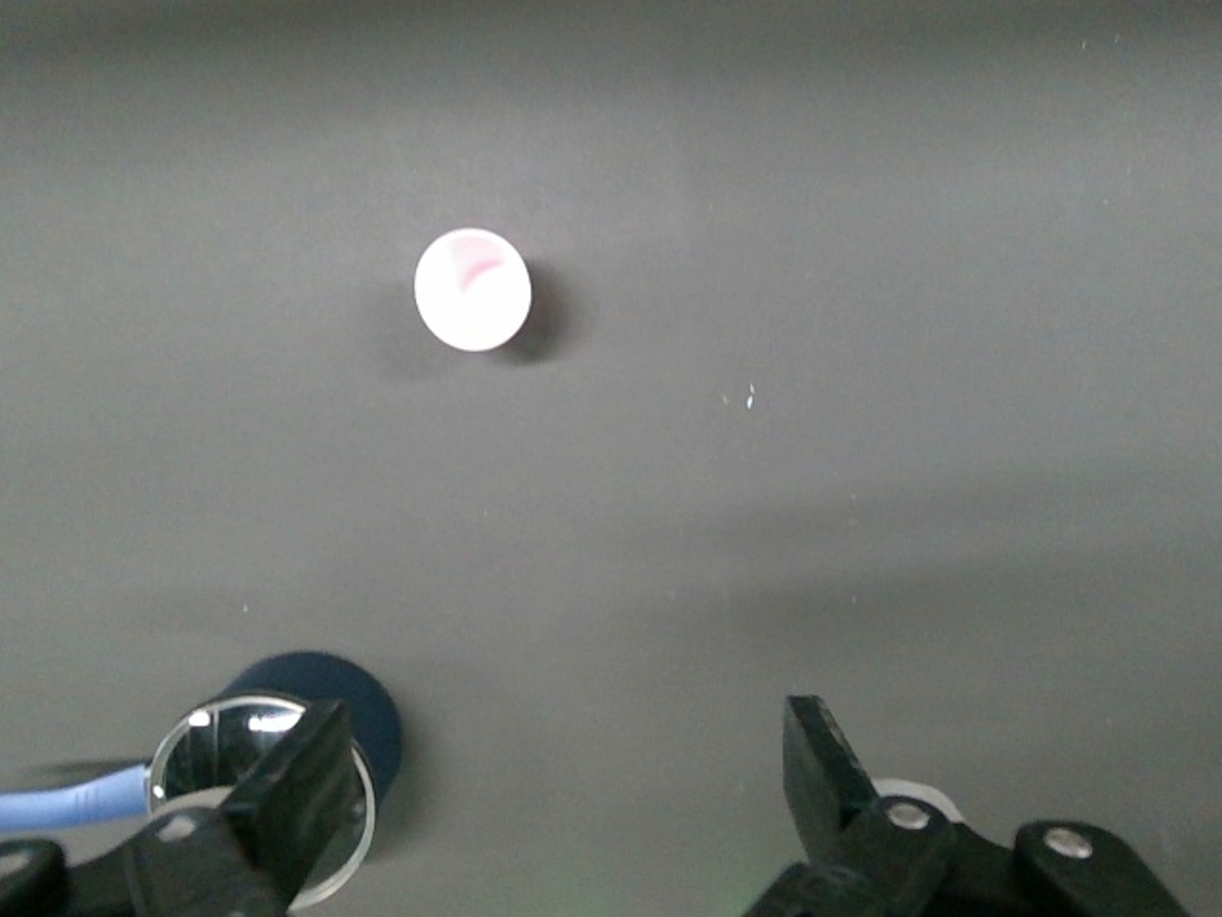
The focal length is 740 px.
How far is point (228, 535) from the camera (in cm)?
60.0
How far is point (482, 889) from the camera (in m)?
0.656
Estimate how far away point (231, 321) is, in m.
0.568
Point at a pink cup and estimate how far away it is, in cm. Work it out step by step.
Pixel: (474, 291)
Edges: (473, 228), (473, 352)
Size in pixels = 352 - 228 = 124 px
Actual size: about 8.0 cm
Depth = focal length * actual size / size in pixels = 740 * 8.0 / 124 = 47.7 cm
